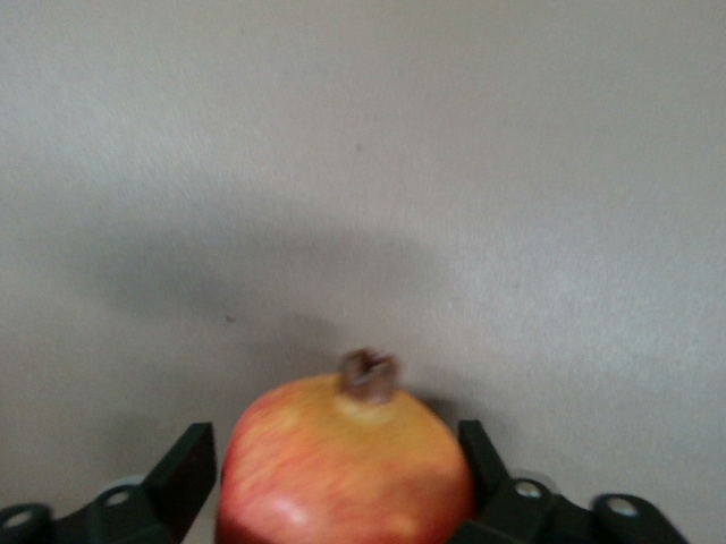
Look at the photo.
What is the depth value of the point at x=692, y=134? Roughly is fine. 157 mm
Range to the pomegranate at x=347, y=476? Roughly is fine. 109 mm
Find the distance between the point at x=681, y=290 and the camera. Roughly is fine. 157 mm
